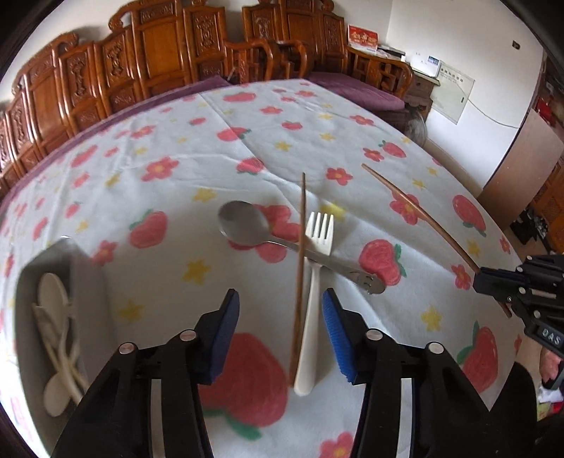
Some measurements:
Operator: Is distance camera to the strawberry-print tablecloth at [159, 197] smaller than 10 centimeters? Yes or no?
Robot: no
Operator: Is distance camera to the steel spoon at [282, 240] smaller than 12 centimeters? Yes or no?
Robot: no
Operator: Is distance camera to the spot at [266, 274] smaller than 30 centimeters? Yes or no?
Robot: yes
